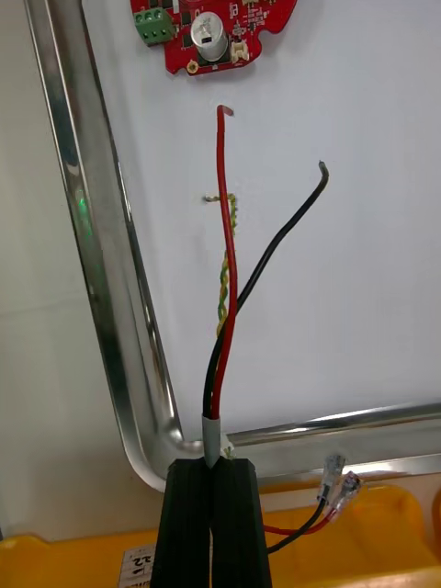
The metal tray at (102, 276) sits 18.9 cm from the camera.
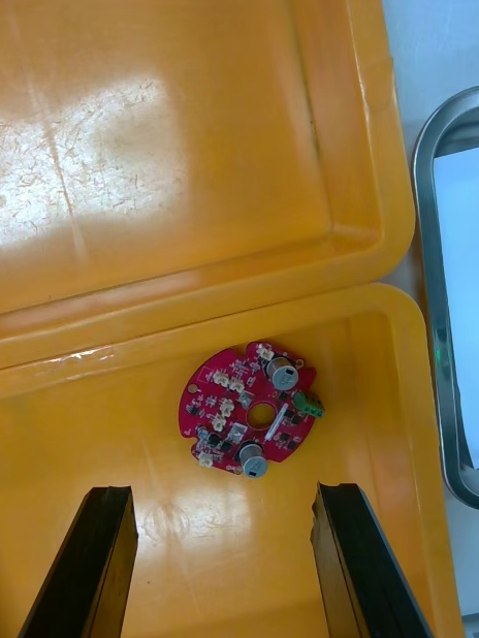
Point (182, 146) sits 23.3 cm from the camera.
